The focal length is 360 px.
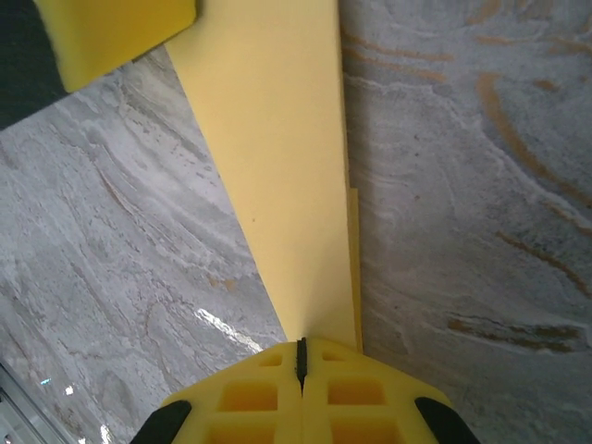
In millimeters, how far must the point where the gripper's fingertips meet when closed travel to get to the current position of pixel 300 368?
20

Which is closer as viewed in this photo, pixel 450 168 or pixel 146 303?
pixel 450 168

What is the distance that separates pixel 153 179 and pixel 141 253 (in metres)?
0.032

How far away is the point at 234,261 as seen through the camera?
111mm

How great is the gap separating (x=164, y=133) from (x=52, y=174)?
0.084 meters

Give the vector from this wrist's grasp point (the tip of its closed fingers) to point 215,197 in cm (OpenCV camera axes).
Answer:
(-2.6, -4.3, 1.6)

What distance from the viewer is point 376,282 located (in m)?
0.086

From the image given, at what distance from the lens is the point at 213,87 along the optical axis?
94 millimetres

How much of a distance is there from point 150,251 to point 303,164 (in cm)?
8.1

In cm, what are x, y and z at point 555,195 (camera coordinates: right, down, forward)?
(4.6, -0.5, 6.3)

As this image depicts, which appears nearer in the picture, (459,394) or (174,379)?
(459,394)

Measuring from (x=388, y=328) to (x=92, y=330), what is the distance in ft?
0.506

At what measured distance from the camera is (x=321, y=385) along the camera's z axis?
0.068m

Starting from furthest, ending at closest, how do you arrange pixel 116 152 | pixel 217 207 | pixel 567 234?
1. pixel 116 152
2. pixel 217 207
3. pixel 567 234

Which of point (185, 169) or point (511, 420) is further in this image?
point (185, 169)

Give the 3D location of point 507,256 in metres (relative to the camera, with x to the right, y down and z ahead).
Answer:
(0.041, 0.007, 0.070)

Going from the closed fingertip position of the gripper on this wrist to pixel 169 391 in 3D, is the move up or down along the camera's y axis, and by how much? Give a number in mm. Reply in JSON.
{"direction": "down", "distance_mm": 35}

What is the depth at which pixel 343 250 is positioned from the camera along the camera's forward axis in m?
0.082

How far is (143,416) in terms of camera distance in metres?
0.168

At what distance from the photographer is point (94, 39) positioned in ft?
0.239

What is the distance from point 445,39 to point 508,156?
0.025 metres

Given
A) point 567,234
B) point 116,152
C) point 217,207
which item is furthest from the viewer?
point 116,152

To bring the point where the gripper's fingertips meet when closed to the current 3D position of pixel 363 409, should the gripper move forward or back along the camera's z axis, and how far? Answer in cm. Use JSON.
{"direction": "back", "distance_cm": 3.4}

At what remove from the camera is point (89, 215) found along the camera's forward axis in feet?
0.502

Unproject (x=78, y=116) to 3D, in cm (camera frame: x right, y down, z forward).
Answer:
(-8.6, -4.2, 14.1)

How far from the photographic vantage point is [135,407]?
0.170 metres
